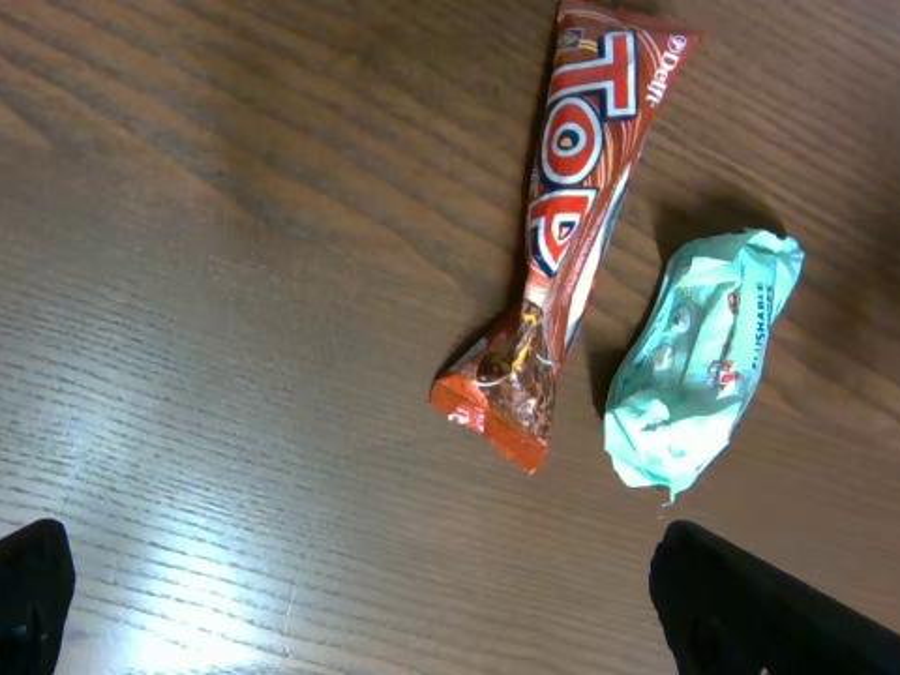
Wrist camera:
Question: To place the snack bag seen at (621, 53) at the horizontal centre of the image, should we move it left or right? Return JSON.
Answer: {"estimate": "left"}

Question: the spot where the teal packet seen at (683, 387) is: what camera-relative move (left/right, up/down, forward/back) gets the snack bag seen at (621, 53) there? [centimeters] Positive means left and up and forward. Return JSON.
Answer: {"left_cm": -3.7, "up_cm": -12.1, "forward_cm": 2.8}

